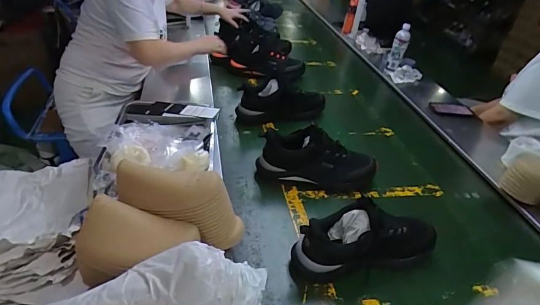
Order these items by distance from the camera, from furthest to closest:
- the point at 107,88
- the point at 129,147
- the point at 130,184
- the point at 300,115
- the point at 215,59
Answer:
the point at 215,59 → the point at 107,88 → the point at 300,115 → the point at 129,147 → the point at 130,184

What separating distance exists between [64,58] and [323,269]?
115.5 centimetres

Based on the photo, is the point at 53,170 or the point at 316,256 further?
the point at 53,170

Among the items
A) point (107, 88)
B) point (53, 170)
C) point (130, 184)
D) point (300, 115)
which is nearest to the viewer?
point (130, 184)

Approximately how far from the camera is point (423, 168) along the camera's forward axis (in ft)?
3.433

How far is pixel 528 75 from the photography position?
1.139 m

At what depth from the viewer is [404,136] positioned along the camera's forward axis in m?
1.171

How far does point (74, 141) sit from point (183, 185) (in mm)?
825

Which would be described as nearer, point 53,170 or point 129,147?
point 129,147

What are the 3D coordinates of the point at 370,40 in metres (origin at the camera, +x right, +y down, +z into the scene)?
(0.486, -0.537, 1.669)

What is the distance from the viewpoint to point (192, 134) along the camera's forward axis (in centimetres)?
91.9

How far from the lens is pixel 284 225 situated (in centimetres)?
78.8

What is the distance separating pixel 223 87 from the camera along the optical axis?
144.8cm

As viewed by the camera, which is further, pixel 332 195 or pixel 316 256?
pixel 332 195

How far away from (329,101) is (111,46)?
819 millimetres

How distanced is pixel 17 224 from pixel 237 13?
4.822 ft

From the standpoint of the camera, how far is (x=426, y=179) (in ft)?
3.319

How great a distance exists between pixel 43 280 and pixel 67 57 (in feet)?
2.812

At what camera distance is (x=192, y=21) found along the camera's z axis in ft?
6.902

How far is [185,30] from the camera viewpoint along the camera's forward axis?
6.970ft

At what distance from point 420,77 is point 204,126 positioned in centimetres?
100.7

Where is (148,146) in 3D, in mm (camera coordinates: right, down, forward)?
(-310, -16, 882)

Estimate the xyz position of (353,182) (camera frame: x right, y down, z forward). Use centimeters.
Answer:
(21.6, 7.8, 89.2)
